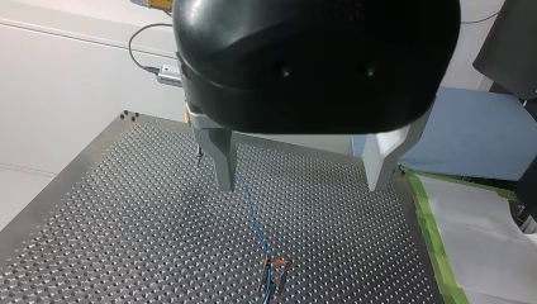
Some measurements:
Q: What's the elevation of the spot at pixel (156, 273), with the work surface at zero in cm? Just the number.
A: 0.0
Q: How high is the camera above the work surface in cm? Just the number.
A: 52.6
